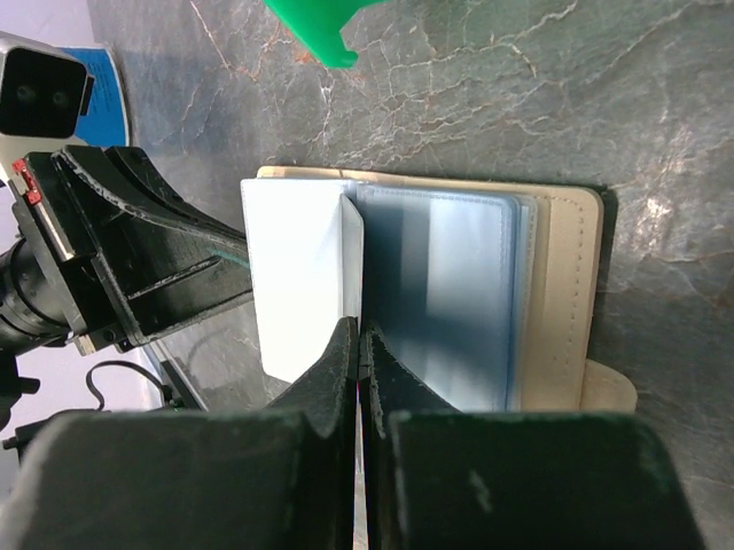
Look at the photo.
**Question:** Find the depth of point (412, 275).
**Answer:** 14.3 centimetres

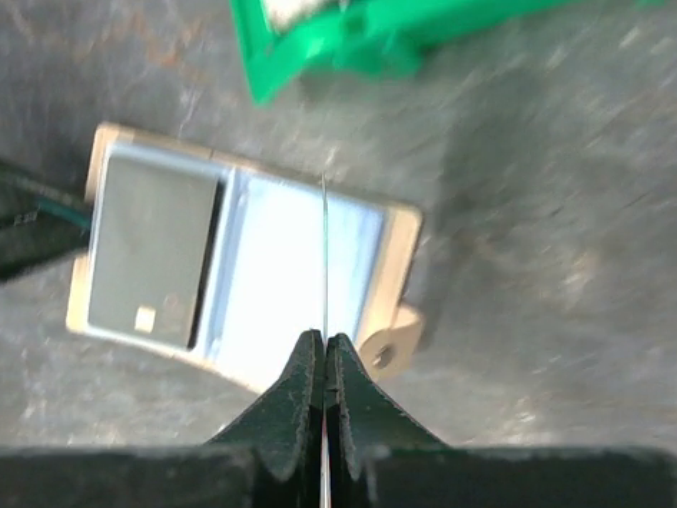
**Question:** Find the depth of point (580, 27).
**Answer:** 21.1 centimetres

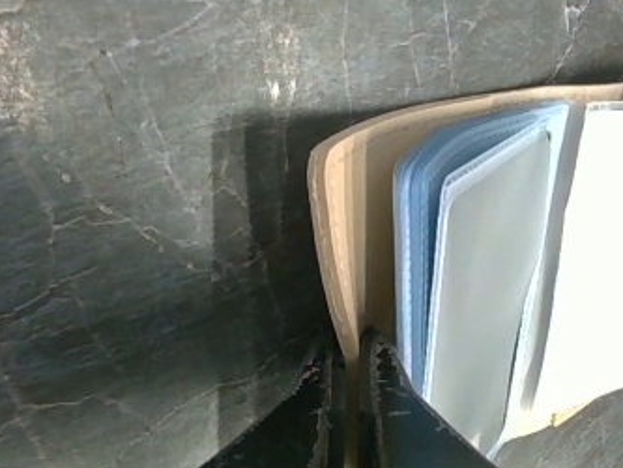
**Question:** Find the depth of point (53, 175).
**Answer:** 10.4 centimetres

